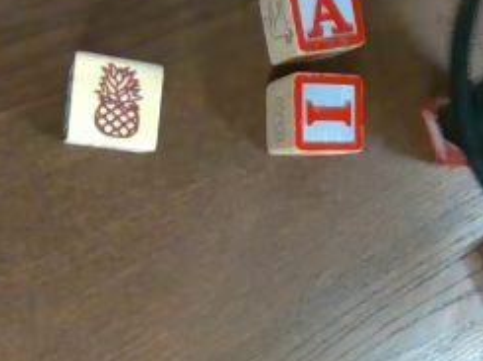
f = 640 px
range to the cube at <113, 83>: 22.1 centimetres
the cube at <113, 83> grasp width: 3.0 centimetres
